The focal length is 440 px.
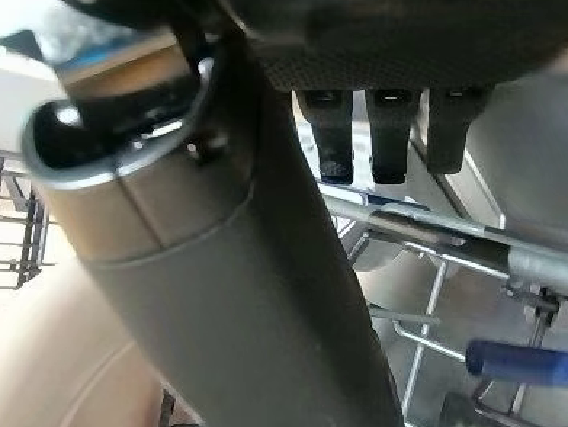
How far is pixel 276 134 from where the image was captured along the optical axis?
64 mm

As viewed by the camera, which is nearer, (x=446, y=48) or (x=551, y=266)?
(x=446, y=48)

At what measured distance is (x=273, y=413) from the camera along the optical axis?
0.248 ft

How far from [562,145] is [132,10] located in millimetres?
127

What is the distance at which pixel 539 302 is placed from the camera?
134 mm

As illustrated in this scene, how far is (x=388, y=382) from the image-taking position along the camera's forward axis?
0.09 m

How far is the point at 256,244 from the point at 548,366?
106mm

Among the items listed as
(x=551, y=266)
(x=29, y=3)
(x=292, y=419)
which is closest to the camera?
(x=29, y=3)

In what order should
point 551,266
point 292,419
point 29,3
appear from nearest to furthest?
point 29,3
point 292,419
point 551,266

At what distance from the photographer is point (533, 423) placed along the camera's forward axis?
0.535 feet

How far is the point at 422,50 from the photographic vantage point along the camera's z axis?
6.6 cm

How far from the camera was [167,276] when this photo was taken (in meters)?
0.06

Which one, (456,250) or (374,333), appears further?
(456,250)

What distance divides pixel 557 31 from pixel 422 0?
2.2cm

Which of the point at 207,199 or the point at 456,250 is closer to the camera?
the point at 207,199

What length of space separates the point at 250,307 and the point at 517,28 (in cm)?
5.5

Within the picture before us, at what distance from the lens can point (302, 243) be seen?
0.217 feet

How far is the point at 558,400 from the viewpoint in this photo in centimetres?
15.3

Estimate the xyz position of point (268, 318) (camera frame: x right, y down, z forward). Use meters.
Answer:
(-0.002, 0.016, 0.066)

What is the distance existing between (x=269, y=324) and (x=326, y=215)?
20 mm

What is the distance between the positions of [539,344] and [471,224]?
48 millimetres

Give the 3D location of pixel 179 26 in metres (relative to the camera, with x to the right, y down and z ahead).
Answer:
(-0.012, -0.022, 0.059)

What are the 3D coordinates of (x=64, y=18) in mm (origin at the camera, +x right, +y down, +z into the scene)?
(-24, -22, 56)
